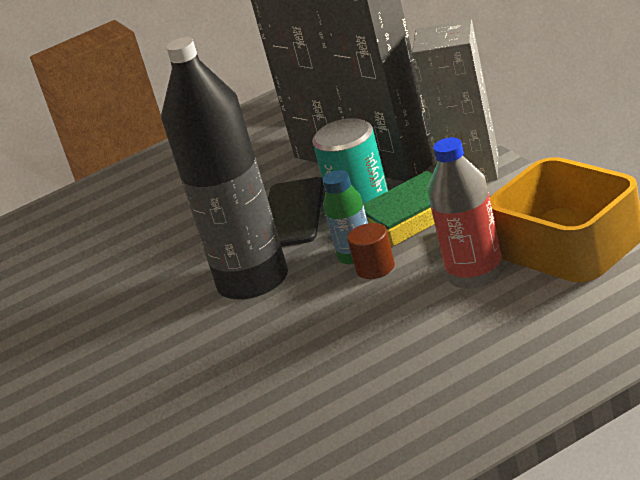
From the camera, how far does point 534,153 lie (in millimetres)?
3772

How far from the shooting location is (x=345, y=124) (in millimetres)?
1867

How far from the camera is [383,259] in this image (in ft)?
5.772

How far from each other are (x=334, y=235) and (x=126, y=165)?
18.77 inches

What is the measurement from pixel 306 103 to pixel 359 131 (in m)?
0.161

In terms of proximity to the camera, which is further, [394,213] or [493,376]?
[394,213]

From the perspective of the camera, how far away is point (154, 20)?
16.681ft

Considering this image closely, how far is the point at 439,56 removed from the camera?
180.8 cm

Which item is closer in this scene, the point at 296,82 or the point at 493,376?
the point at 493,376

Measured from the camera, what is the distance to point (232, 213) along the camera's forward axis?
173.7 cm

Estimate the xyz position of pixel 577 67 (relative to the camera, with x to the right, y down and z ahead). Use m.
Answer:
(0.683, -0.458, 4.100)

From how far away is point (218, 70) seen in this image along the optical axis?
4627 mm

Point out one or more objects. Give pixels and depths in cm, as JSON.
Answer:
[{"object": "can", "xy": [351, 155], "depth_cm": 182.9}]

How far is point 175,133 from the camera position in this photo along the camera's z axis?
5.557ft

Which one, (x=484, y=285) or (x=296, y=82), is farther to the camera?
(x=296, y=82)

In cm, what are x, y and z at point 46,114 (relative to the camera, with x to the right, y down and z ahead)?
(-82.3, -37.8, 465.1)

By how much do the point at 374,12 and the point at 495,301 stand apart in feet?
1.264

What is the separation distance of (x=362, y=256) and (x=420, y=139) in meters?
0.242
